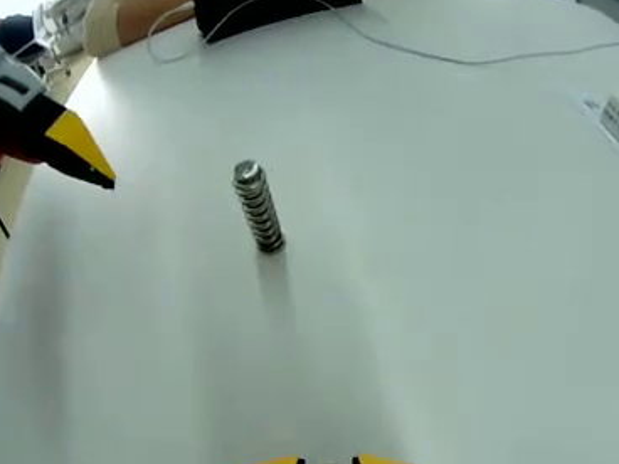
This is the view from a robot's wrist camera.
(1) How far into the scene is pixel 49,168, counting from the camera (cm)? Digits only.
Solution: 30.0
(2) How far does the camera sit from pixel 535,363 (cm)? Digits only.
Solution: 13.8
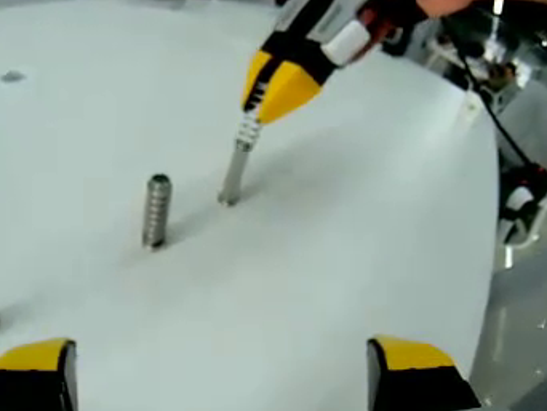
(3) How far into the scene is the bare pin at 231,176, counting from the camera (cm)? Digits only.
Solution: 26.4
(4) How far does the camera sit from the spring at 247,133 (cm)? Digits only.
Solution: 24.2
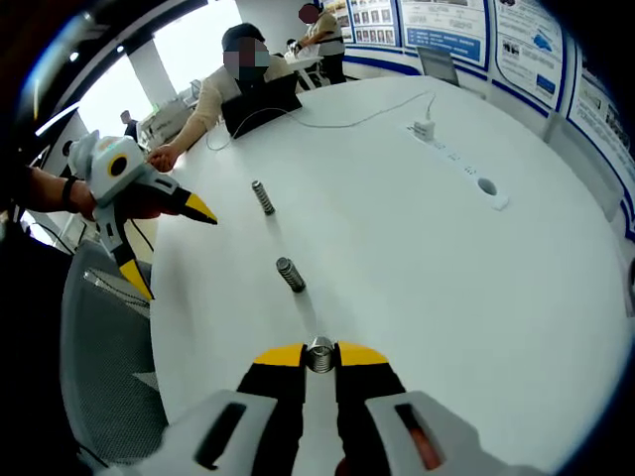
(5) How far into the scene is pixel 406,348, counting from the camera (cm)? Digits only.
Solution: 17.3
(6) How far does the camera sit from pixel 376,338 (cm)? Digits only.
Solution: 18.5
